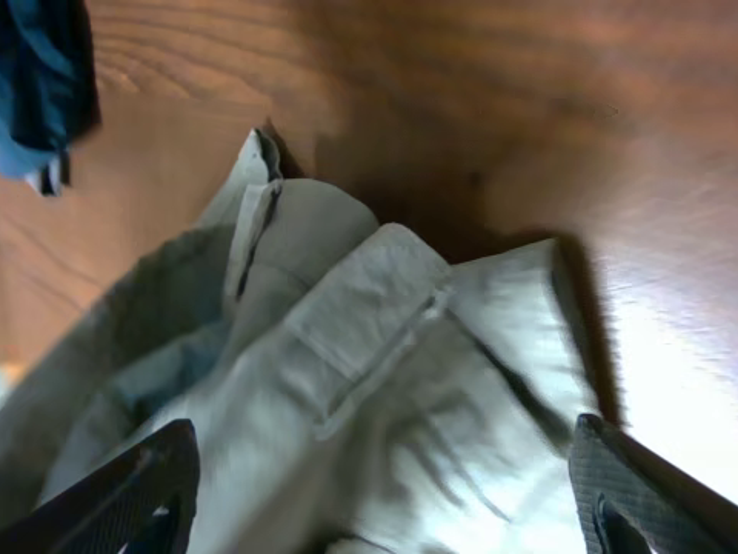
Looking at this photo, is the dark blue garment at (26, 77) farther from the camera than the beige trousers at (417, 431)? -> Yes
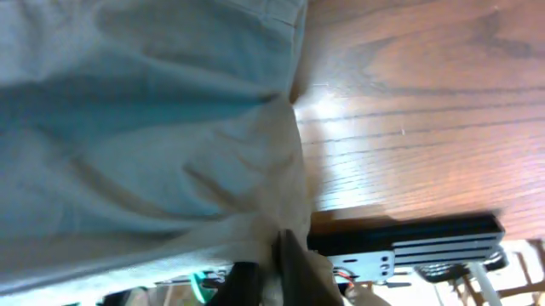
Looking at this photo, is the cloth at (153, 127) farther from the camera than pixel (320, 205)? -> No
